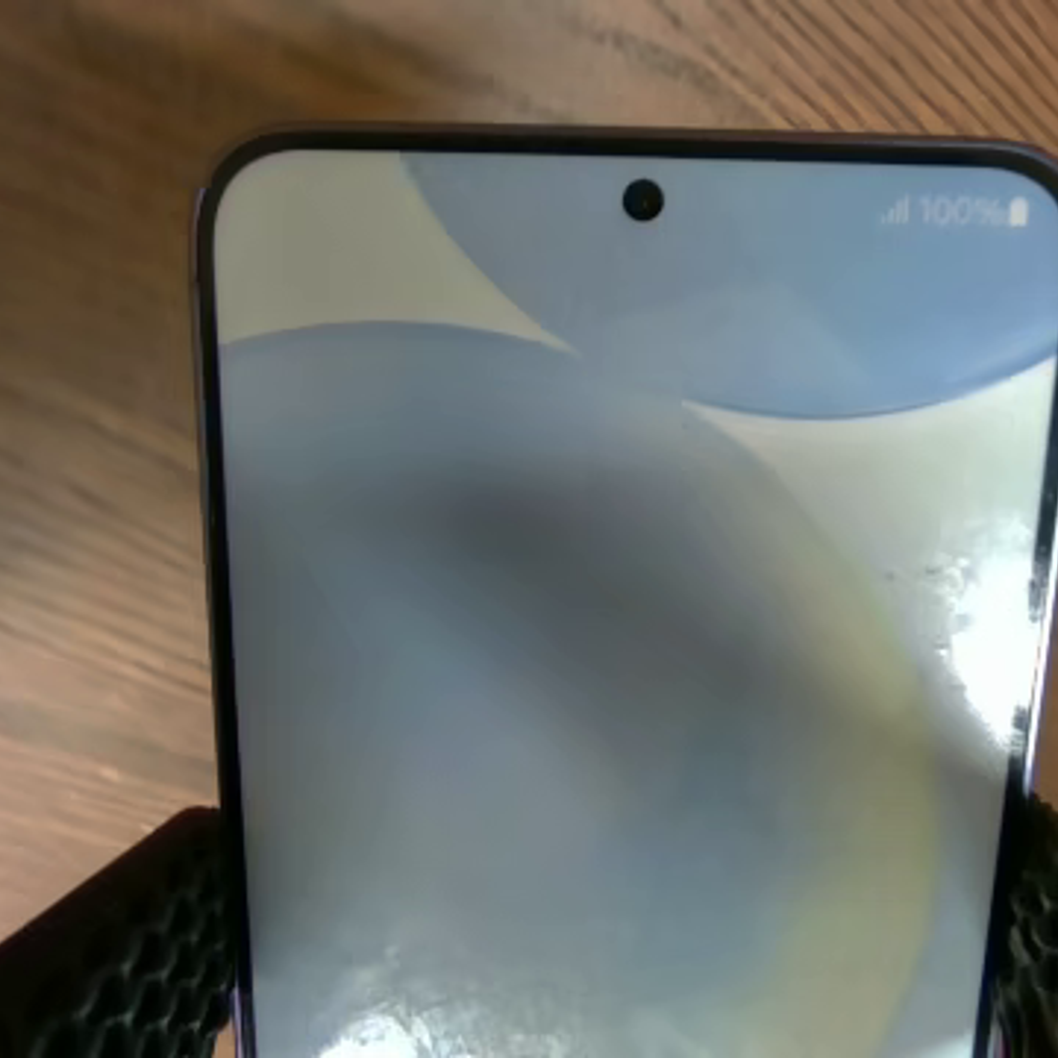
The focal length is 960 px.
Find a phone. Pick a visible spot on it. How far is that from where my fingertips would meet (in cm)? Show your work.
Where the fingertips would meet: at (580, 868), depth: about 9.5 cm
Phone: at (636, 386), depth: about 8.2 cm
Forward = object depth - fingertip depth = 8.2 - 9.5 = -1.3 cm
Right of the fingertips: about 0.5 cm
Down from the fingertips: about -4.6 cm
Distance = sqrt(forward^2 + right^2 + down^2) = sqrt((-1.3)^2 + 0.5^2 + (-4.6)^2) = 4.8 cm
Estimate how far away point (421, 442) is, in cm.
8.3
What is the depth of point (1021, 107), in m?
0.214
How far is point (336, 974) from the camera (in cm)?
9.4
